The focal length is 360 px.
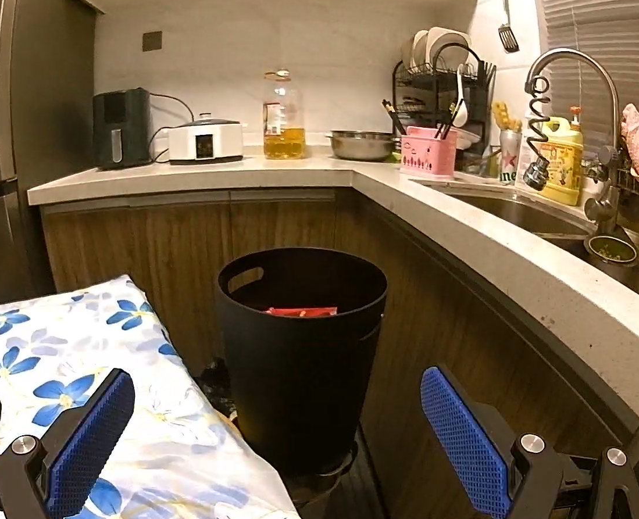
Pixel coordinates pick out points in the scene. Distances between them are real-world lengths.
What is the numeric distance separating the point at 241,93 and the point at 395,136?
2.131ft

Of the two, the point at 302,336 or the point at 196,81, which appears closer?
the point at 302,336

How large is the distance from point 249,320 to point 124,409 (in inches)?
11.10

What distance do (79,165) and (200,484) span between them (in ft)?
4.416

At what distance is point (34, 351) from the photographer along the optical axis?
1.117 feet

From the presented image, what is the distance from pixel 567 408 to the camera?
25.9 centimetres

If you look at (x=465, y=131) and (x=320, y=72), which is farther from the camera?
(x=320, y=72)

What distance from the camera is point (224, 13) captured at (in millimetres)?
1192

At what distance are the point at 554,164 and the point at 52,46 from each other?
1.589 metres

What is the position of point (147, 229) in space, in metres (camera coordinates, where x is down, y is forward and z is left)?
(-0.090, 0.922, 0.487)

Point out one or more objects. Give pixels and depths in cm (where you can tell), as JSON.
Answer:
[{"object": "black bin", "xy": [303, 345], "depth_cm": 37.5}, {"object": "red wrapper", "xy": [303, 311]}, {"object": "counter", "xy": [486, 229], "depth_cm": 40.7}]

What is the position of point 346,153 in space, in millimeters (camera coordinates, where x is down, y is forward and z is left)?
(-400, 1295, -108)

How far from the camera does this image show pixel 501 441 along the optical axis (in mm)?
73

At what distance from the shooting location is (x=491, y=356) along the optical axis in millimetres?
403

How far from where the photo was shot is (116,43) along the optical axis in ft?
3.719

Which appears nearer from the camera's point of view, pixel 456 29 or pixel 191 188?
pixel 191 188

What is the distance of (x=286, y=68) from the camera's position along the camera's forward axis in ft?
4.366

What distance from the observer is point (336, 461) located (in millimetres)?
505
